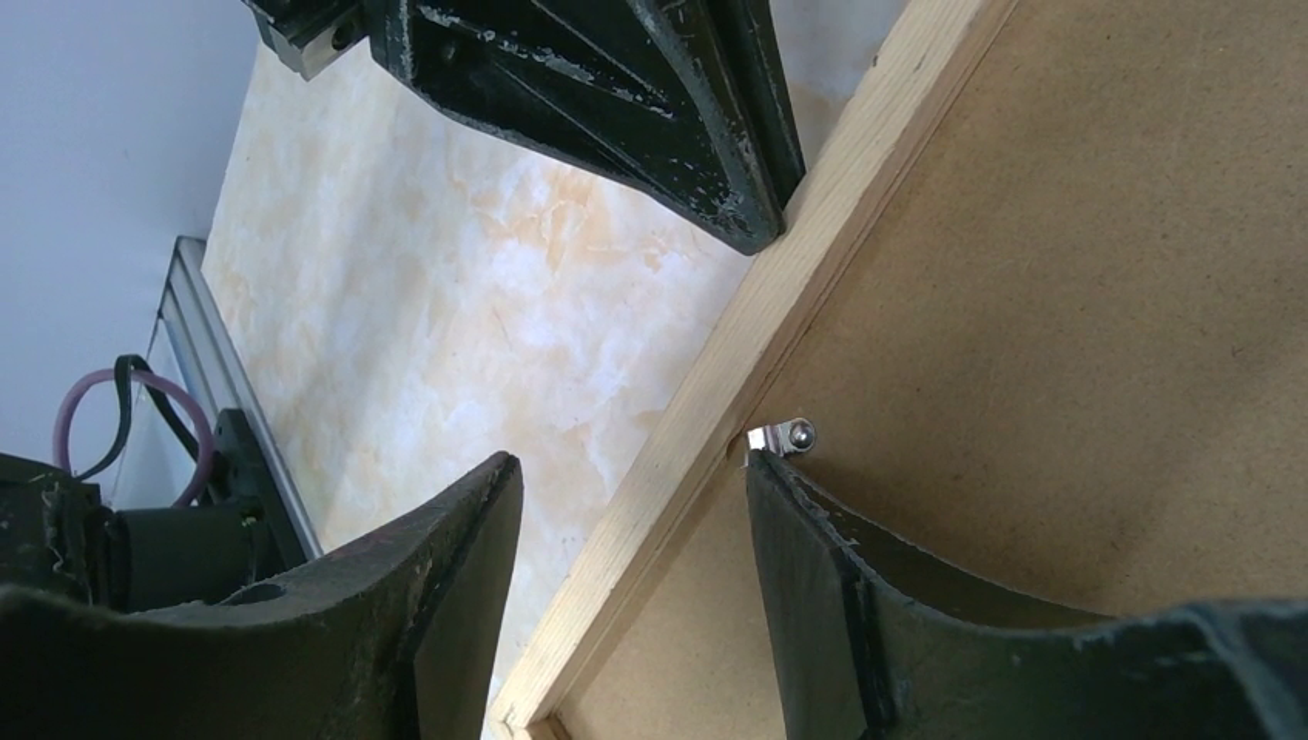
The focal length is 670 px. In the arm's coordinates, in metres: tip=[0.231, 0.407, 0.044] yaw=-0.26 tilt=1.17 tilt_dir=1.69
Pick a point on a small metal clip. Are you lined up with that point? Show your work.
Small metal clip: pixel (787, 438)
Going straight down, the gripper lands at: (660, 466)
Error right in the image ≈ 0.027 m
Error up in the image ≈ 0.006 m
Image right, in the arm's axes = (cos(yaw), sin(yaw)) = (cos(-0.26), sin(-0.26)) = (0.966, -0.257)
Image up, in the arm's axes = (-sin(yaw), cos(yaw)) = (0.257, 0.966)
Move = error right × image right + error up × image up = 0.027 × (0.966, -0.257) + 0.006 × (0.257, 0.966) = (0.028, -0.001) m
New position = tip + move = (0.231, 0.407) + (0.028, -0.001) = (0.259, 0.406) m
Distance to move = √(0.028² + (-0.001)²) = 0.028 m
Lined up (within 0.02 m)? 0.028 ≥ 0.02, so no
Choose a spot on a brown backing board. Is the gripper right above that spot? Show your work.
Brown backing board: pixel (1046, 369)
Going straight down, the gripper lands at: (660, 466)
Error right in the image ≈ 0.079 m
Error up in the image ≈ 0.016 m
Image right, in the arm's axes = (cos(yaw), sin(yaw)) = (cos(-0.26), sin(-0.26)) = (0.966, -0.257)
Image up, in the arm's axes = (-sin(yaw), cos(yaw)) = (0.257, 0.966)
Move = error right × image right + error up × image up = 0.079 × (0.966, -0.257) + 0.016 × (0.257, 0.966) = (0.080, -0.005) m
New position = tip + move = (0.231, 0.407) + (0.080, -0.005) = (0.311, 0.402) m
Distance to move = √(0.080² + (-0.005)²) = 0.080 m
Lined up (within 0.02 m)? 0.080 ≥ 0.02, so no
